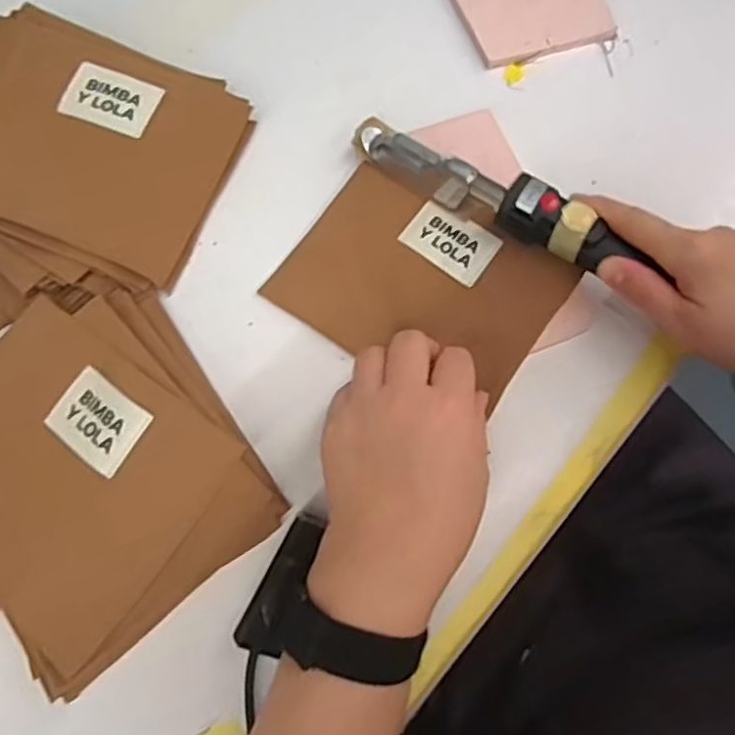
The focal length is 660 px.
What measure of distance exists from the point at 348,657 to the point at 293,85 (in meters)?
0.376

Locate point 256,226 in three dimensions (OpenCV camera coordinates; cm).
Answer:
(-7.5, -9.8, 45.0)

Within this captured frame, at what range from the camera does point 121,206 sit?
1.403 feet

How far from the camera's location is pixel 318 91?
0.470 metres

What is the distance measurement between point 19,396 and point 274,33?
0.312 metres

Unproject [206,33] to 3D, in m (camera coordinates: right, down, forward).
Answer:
(-0.127, -0.263, 0.504)

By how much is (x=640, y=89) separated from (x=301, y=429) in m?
0.352

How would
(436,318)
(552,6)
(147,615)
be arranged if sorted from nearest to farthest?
(147,615), (436,318), (552,6)

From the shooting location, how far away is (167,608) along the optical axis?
0.369m

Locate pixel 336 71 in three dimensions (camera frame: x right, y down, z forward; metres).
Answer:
(-0.023, -0.221, 0.475)

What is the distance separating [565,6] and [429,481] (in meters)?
0.384

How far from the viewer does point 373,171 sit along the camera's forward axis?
1.447ft

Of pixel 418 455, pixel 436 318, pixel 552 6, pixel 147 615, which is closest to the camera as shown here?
pixel 418 455

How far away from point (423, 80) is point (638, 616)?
15.88 inches

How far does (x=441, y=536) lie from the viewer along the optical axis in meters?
0.313

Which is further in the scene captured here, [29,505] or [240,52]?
[240,52]

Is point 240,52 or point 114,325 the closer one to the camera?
point 114,325

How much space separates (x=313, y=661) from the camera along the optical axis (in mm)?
300

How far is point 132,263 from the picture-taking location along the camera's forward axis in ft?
1.396

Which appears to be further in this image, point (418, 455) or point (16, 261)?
point (16, 261)

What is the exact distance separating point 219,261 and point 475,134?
0.655ft

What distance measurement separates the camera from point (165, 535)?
1.231 ft

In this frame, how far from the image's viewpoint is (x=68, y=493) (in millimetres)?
384
